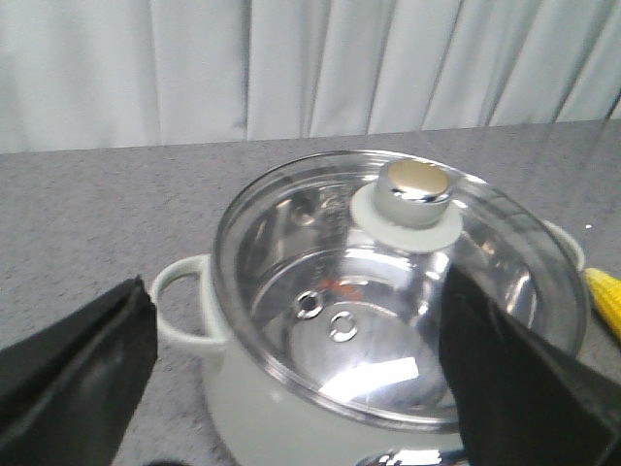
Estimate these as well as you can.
* **more distant: the surface at [474, 185] or the surface at [253, 65]:** the surface at [253, 65]
* **camera range to the surface at [396, 173]:** 27.7cm
* **camera depth of the surface at [300, 135]:** 70.5cm
* **the surface at [24, 108] z-depth:** 57.2cm
